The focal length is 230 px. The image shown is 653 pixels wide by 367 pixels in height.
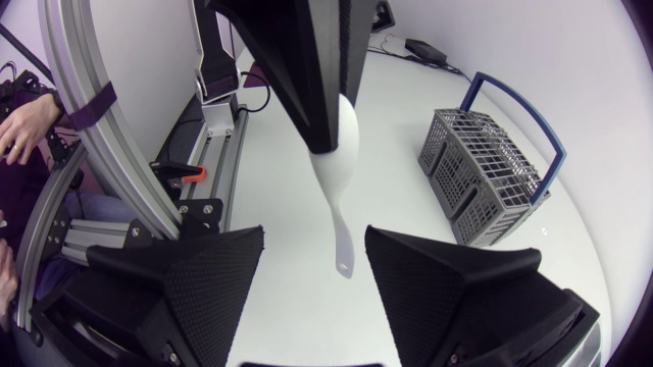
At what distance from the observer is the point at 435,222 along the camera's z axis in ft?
1.108

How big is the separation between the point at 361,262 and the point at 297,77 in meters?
0.278

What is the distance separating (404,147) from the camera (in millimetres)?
466

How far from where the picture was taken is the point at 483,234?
0.841ft

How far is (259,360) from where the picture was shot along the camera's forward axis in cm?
19.8

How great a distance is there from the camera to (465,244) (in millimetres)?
289

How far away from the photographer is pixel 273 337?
0.723 feet

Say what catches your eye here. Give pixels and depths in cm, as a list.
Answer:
- small black box (420, 48): 92.3 cm
- white spoon (337, 184): 9.1 cm

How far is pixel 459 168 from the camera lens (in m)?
0.305

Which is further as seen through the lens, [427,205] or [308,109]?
[427,205]

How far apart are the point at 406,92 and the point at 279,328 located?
2.263ft

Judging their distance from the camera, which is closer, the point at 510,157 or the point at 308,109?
the point at 308,109

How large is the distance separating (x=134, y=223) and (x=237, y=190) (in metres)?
0.187

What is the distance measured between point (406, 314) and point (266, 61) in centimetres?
10.3

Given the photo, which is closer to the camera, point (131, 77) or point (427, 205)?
point (427, 205)

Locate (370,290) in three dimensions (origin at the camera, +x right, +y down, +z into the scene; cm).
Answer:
(6.9, 15.3, 26.7)

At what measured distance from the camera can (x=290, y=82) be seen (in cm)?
7.5

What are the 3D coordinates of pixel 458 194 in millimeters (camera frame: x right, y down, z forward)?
(220, 35, 312)
